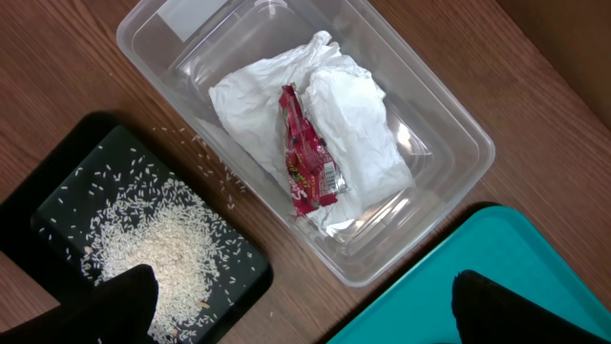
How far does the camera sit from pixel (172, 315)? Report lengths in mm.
Maybe 366 mm.
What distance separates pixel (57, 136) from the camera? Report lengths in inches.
Pixel (57, 136) sits about 14.3 in away.
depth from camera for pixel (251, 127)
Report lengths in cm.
Estimated at 35.4 cm.
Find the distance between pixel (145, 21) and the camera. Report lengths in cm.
The camera is 27.4 cm from pixel (145, 21).
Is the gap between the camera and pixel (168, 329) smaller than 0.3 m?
No.
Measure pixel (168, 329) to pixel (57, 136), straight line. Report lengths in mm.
~264 mm
